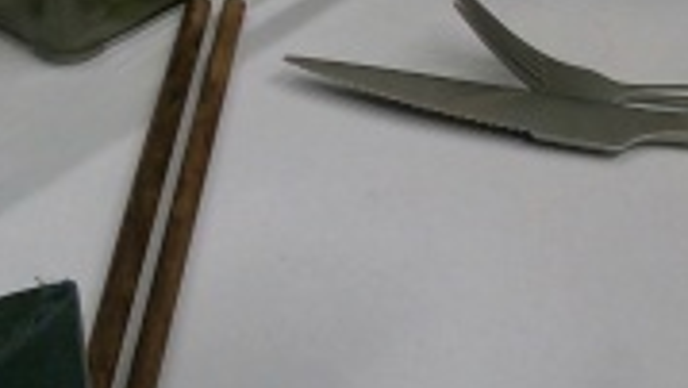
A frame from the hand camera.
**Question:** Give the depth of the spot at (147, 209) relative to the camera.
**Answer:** 20 centimeters

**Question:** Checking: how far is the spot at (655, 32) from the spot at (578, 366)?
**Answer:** 16 centimeters

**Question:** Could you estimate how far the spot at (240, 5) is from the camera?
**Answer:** 26 centimeters

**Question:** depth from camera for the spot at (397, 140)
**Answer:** 23 centimeters

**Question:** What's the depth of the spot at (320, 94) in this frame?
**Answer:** 24 centimeters

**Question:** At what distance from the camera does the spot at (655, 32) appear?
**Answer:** 29 centimeters

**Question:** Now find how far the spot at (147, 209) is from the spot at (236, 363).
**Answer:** 5 centimeters

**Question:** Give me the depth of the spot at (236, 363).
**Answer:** 17 centimeters

